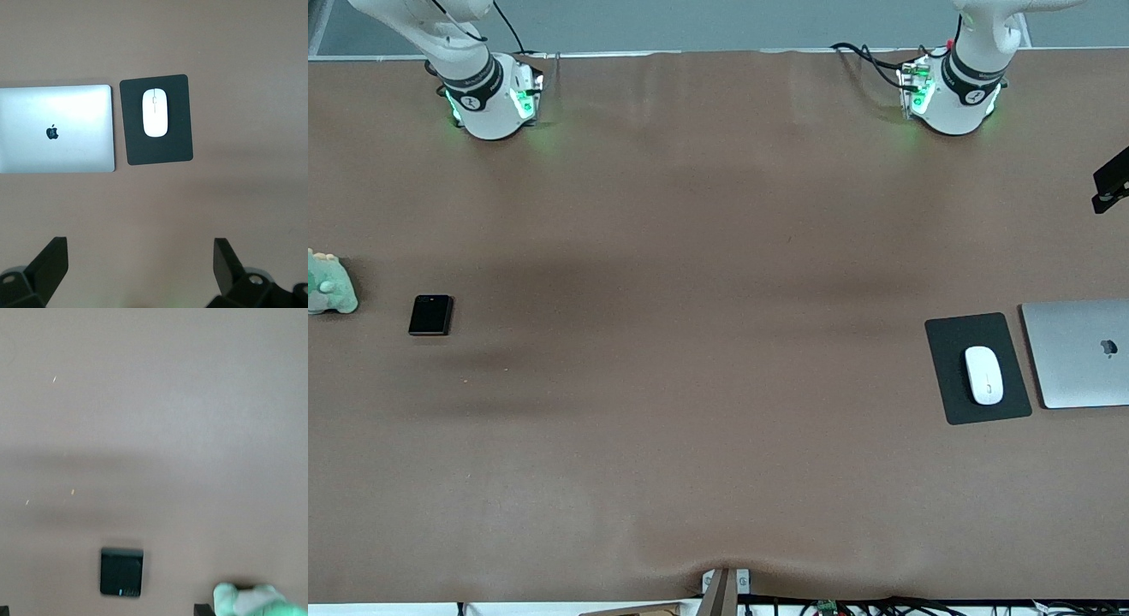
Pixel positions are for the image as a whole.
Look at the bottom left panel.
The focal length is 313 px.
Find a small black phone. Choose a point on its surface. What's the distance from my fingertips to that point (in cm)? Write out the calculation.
Where the fingertips would meet: pixel (102, 610), depth ≈ 16.4 cm
Small black phone: pixel (121, 572), depth ≈ 52.8 cm
Ahead = object depth - fingertip depth = 52.8 - 16.4 = 36.4 cm
Right of the fingertips ≈ 0.8 cm
Down from the fingertips ≈ 6.8 cm
Straight-line distance = sqrt(ahead^2 + right^2 + down^2) = sqrt(36.4^2 + 0.8^2 + 6.8^2) = 37.0 cm
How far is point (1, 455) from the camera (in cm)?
51.5
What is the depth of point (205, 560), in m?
0.525
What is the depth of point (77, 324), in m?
0.471
